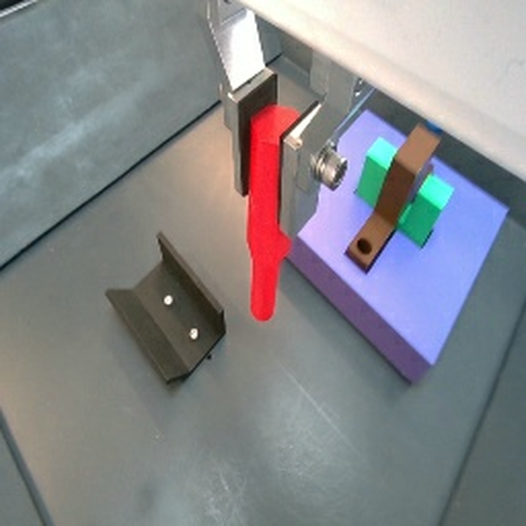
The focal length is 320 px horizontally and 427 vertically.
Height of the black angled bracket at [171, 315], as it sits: 0.05 meters.
